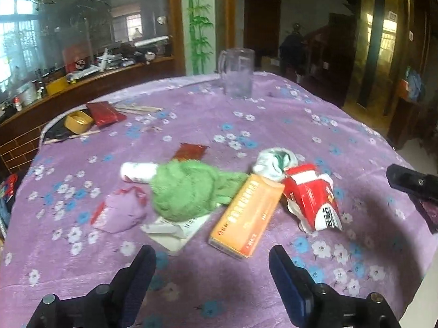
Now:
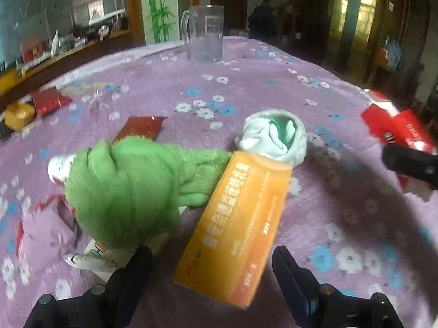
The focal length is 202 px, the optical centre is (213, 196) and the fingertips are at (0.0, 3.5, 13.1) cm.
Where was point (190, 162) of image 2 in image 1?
[223, 177]
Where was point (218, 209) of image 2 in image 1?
[238, 203]
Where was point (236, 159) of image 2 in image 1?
[251, 178]
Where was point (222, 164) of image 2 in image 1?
[242, 181]
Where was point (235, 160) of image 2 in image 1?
[250, 179]
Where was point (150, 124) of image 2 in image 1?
[198, 150]
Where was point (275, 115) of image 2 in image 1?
[277, 151]
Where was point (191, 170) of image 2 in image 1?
[224, 182]
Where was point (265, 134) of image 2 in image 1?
[269, 163]
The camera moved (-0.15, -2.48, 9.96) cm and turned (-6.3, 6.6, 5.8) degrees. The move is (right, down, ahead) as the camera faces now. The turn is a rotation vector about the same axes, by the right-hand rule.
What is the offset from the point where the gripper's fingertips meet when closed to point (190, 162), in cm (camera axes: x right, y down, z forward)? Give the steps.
In image 1: (223, 177)
Lens distortion: small
Without the rotation = (223, 177) rotated by (6.3, -6.6, -5.8) degrees = (197, 154)
Parallax in y = 154 − 162 = -8 px, too small to triangulate
Depth by eye ≈ 14.9 cm
Right of the camera = (x − centre x) × depth / focal length = (190 − 213) × 14.9 / 202 = -1.7 cm
Down from the camera = (y − centre y) × depth / focal length = (162 − 196) × 14.9 / 202 = -2.5 cm
Offset = (right, down, depth) − fingertips = (-1.7, -2.5, 14.9) − (0.0, 3.5, 13.1) = (-1.7, -6.0, 1.8) cm
Between the fingers? no
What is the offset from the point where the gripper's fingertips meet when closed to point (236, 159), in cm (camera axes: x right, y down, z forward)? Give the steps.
In image 1: (251, 178)
Lens distortion: small
Without the rotation = (251, 178) rotated by (6.3, -6.6, -5.8) degrees = (225, 153)
Parallax in x = 225 − 236 = -11 px
Pixels from centre = 225 − 213 = 12 px
Depth = (focal length × move right − pixels from centre × move ahead) / parallax = (202 × (-0.15) − 12 × 9.96) / (-11) = (-30.3 − 119.52) / (-11) = -149.82 / (-11) = 13.6 cm
Right of the camera = (x − centre x) × depth / focal length = (236 − 213) × 13.6 / 202 = 1.5 cm
Down from the camera = (y − centre y) × depth / focal length = (159 − 196) × 13.6 / 202 = -2.5 cm
Offset = (right, down, depth) − fingertips = (1.5, -2.5, 13.6) − (0.0, 3.5, 13.1) = (1.5, -6.0, 0.5) cm
Between the fingers? no
